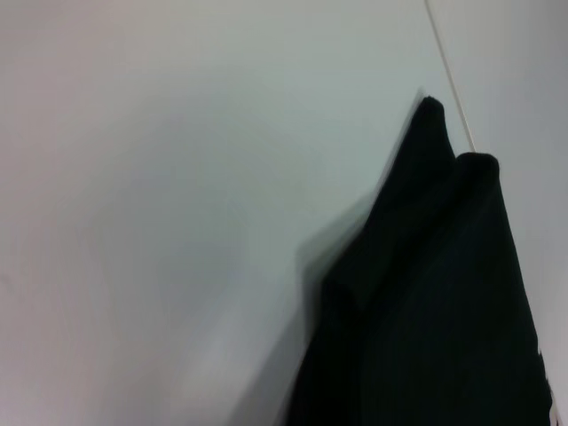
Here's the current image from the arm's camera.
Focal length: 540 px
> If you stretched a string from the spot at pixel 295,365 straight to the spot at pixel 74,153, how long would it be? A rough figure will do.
The 3D distance between the spot at pixel 295,365 and the spot at pixel 74,153 comes to 4 in.
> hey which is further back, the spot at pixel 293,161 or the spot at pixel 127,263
Checking the spot at pixel 293,161 against the spot at pixel 127,263, the farther from the camera turns out to be the spot at pixel 293,161.
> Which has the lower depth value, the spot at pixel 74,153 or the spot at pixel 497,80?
Out of the spot at pixel 74,153 and the spot at pixel 497,80, closest to the camera is the spot at pixel 74,153.
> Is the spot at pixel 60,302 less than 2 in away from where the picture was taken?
no
